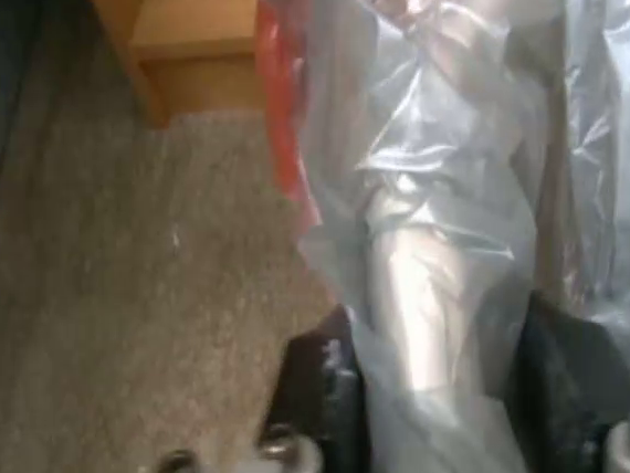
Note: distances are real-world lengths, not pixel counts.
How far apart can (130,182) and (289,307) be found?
0.546 feet

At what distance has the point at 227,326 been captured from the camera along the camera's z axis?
415 millimetres

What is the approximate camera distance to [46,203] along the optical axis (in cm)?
48.4

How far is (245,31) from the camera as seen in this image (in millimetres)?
449

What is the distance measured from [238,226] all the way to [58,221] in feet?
0.491

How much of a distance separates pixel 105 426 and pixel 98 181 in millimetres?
163

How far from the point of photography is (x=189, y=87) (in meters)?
0.485

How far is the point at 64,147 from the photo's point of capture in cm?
50.6

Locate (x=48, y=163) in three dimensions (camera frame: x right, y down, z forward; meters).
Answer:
(-0.225, -0.046, 0.502)

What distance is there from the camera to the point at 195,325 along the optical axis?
0.419 meters

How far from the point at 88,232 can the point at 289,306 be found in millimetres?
175

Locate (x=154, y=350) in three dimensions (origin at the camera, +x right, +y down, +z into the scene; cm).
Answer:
(-11.7, 6.4, 41.6)

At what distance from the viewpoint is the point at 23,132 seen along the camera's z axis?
519 millimetres

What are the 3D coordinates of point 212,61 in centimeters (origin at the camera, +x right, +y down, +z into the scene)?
(-8.1, -10.7, 46.6)

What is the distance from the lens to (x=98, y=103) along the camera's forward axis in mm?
521

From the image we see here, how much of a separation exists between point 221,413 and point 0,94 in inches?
11.78

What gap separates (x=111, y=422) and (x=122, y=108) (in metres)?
0.219

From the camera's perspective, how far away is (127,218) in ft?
1.532
